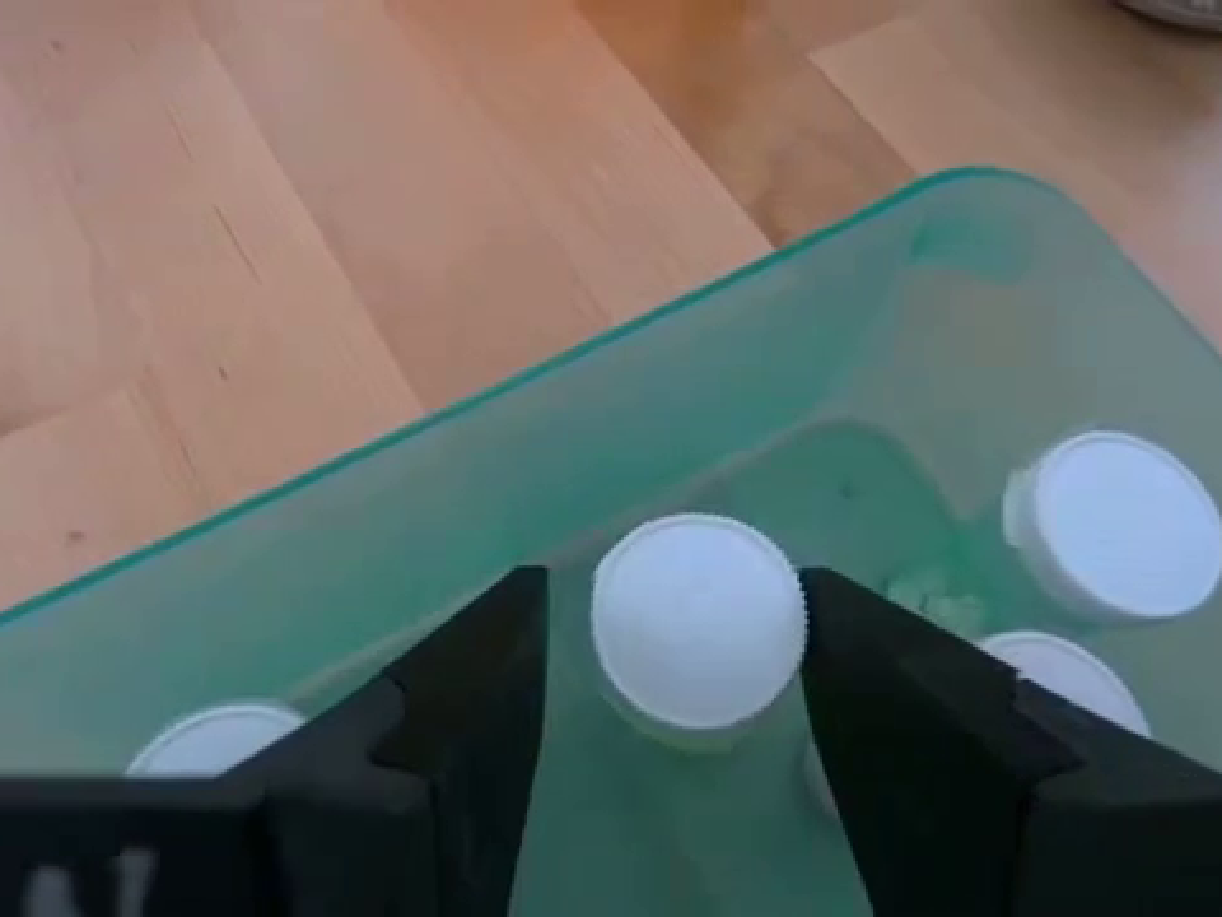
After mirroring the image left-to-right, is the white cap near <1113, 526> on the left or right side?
left
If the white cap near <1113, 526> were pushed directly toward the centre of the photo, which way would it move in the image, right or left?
left
